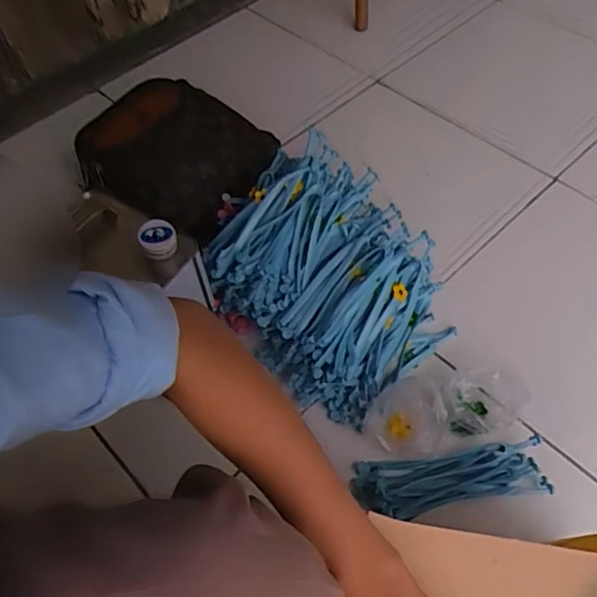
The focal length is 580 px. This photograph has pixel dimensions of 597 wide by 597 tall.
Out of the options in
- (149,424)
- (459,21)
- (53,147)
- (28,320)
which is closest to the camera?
(28,320)

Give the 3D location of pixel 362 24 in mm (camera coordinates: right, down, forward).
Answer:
(128, -546, 1148)

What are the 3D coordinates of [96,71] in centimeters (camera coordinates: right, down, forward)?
(-37.0, -41.7, 105.9)

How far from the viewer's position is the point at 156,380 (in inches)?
12.88

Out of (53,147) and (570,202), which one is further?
(53,147)

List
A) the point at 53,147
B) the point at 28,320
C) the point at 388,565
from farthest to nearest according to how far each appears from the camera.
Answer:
1. the point at 53,147
2. the point at 388,565
3. the point at 28,320

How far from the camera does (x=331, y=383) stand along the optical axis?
0.72 metres

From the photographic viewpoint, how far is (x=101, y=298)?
31.0 centimetres

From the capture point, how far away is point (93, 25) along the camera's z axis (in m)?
1.04

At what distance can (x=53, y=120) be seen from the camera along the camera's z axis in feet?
3.41

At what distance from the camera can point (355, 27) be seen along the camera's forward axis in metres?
1.15

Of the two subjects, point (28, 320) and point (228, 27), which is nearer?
point (28, 320)

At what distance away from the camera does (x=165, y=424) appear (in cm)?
80.7

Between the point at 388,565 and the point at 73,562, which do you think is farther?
the point at 388,565

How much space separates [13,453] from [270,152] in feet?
1.72

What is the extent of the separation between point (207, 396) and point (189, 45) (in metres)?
0.99

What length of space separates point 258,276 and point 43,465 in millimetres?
350

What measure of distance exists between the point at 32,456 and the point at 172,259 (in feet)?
1.07

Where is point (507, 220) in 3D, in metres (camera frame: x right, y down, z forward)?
(0.324, -0.121, 0.895)

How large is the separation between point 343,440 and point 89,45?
856 millimetres

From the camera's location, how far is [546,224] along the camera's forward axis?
904 mm

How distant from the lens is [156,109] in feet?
2.82

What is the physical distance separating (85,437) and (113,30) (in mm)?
738
